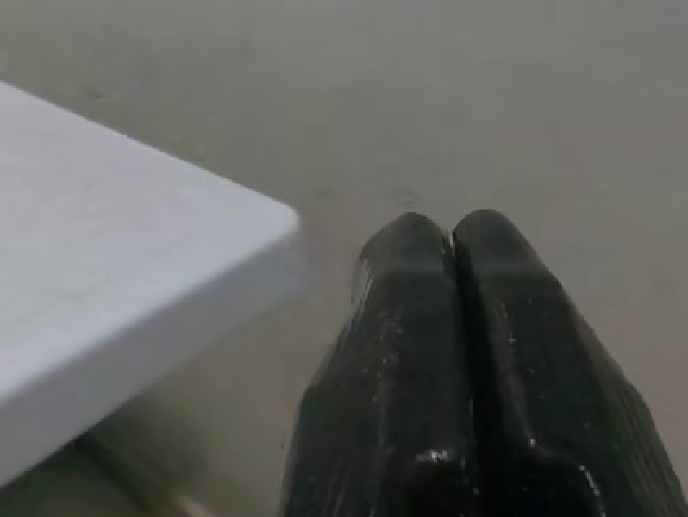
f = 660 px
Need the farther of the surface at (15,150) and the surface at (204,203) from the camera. surface at (15,150)
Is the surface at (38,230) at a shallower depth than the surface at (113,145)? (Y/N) Y
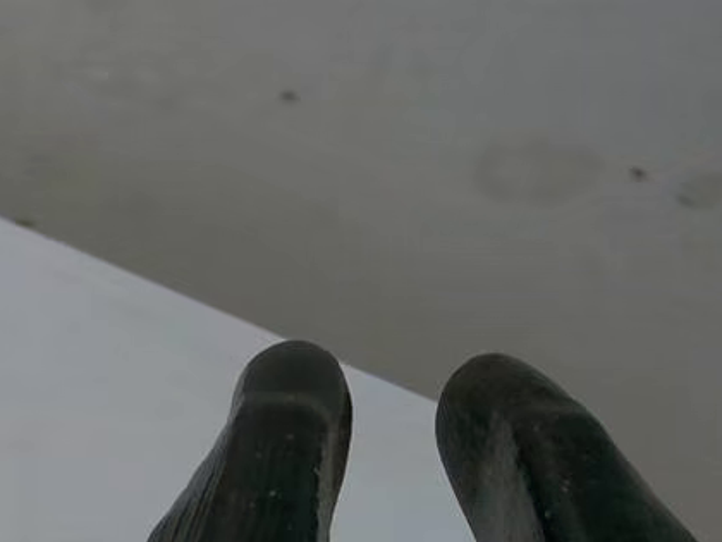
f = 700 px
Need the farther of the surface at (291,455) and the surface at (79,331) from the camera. surface at (79,331)
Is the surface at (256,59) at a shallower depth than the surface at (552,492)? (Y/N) N
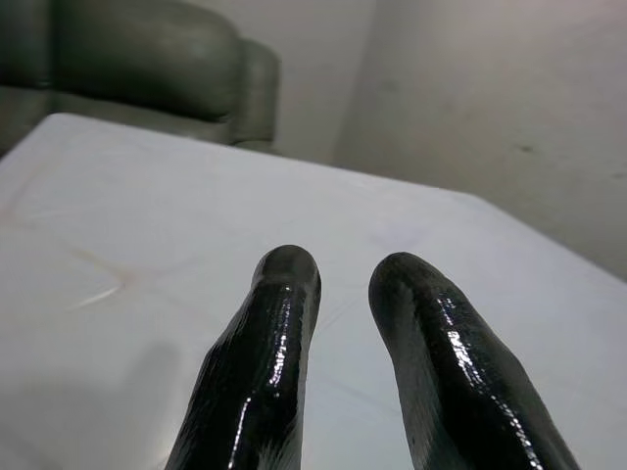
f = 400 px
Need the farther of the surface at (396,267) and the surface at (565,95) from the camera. surface at (565,95)
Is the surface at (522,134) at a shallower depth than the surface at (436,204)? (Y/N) N
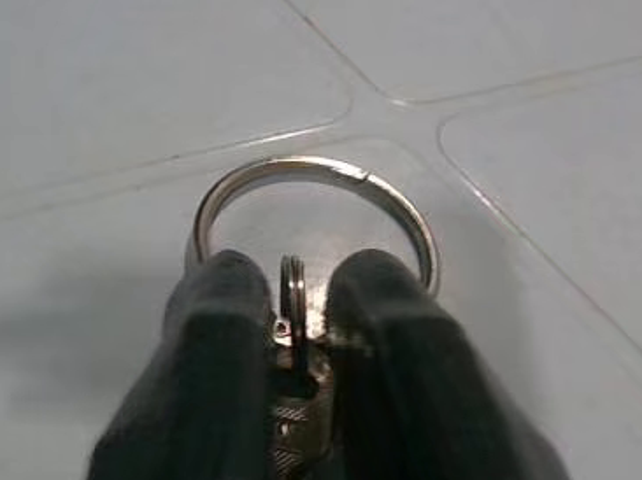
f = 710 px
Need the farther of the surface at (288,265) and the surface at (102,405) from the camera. surface at (288,265)
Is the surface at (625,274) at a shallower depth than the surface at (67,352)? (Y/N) N
